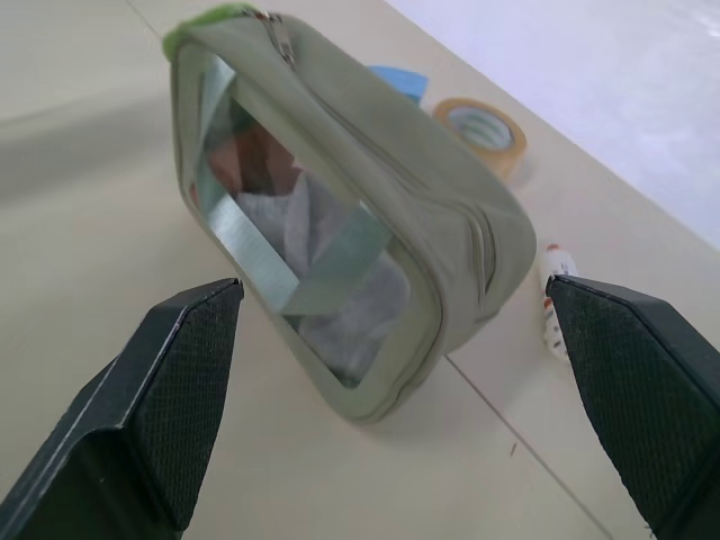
Is the spot at pixel (666, 344) more distant from the camera than 160 mm? (Y/N)
Answer: N
Is the spot at pixel (525, 448) more distant from the camera than 200 mm? (Y/N)
Answer: Y
Is the spot at pixel (298, 29) more distant from the camera than 400 mm? (Y/N)
Answer: N
Is the spot at pixel (354, 262) more distant from the camera than 90 mm? (Y/N)
Answer: Y
Is the spot at pixel (584, 323) more distant from the camera than 50 mm? (Y/N)
Answer: Y
Is the spot at pixel (324, 340) more distant from the camera than 200 mm? (Y/N)
Answer: Y
Straight-line distance, the spot at pixel (298, 29) to the spot at pixel (102, 425), in mm?
Answer: 239 mm
Say the depth of the spot at pixel (102, 425). Measure in mm.
Answer: 55 mm
